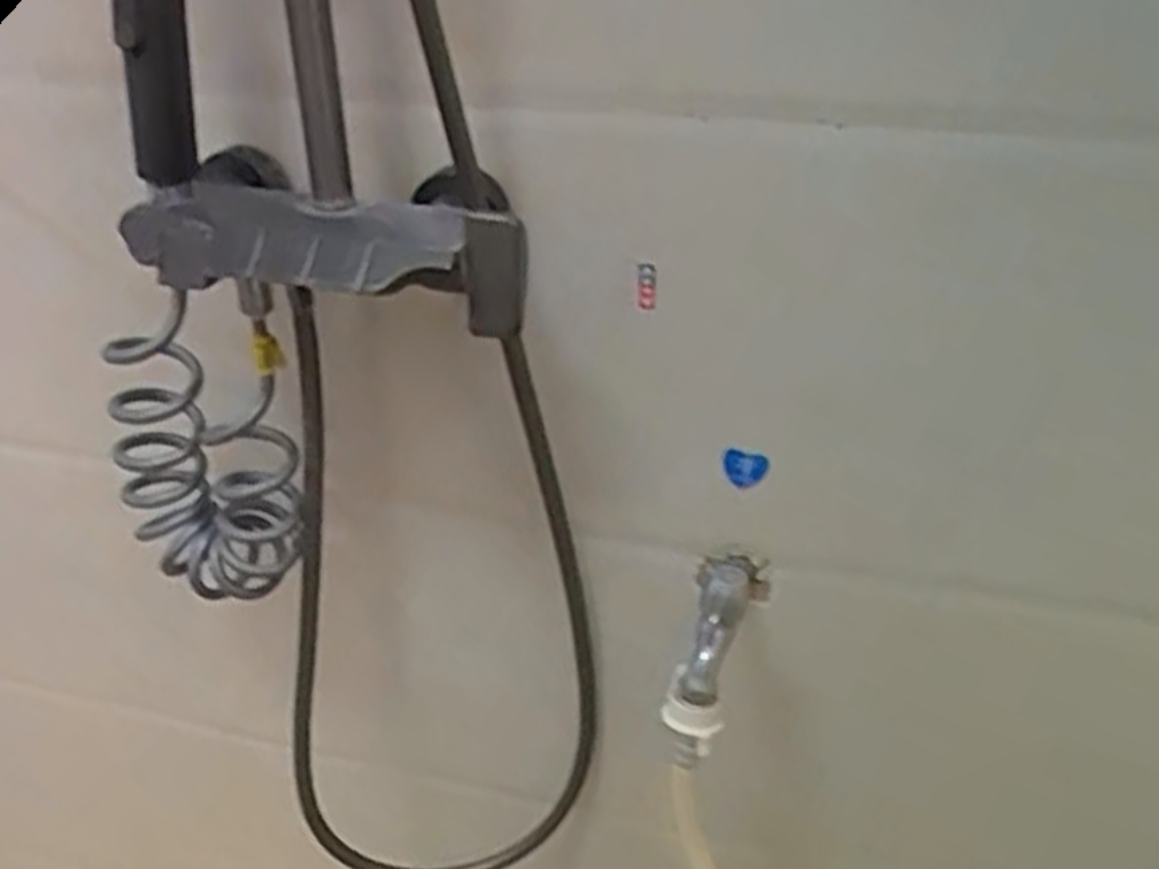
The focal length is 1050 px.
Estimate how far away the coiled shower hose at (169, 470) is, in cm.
70.7
